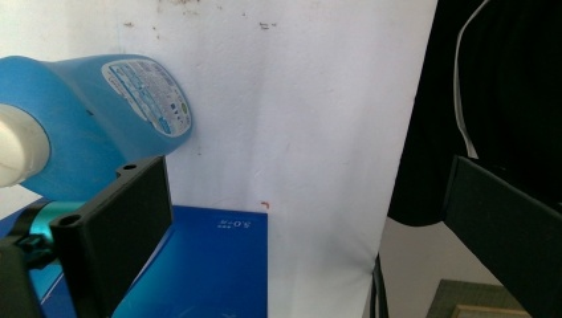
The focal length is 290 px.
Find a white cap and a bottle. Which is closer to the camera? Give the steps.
White cap: pixel (20, 153), depth ≈ 11.0 cm
Bottle: pixel (100, 125), depth ≈ 14.3 cm
Depths: 11.0 < 14.3
Closer: white cap
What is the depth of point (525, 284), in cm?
6.9
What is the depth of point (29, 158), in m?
0.114
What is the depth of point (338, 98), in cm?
30.1
